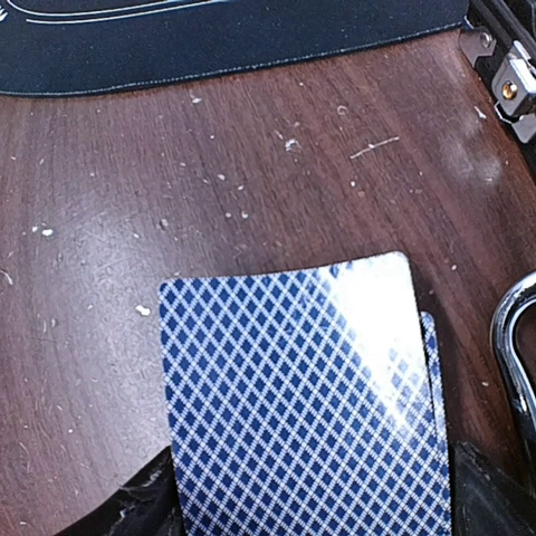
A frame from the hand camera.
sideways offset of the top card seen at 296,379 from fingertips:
Left: 0.5 cm
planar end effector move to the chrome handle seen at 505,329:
Right: 5.0 cm; up: 3.4 cm
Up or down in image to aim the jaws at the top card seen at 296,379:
Up
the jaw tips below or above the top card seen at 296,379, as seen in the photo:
Below
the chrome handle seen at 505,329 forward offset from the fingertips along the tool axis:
1.5 cm
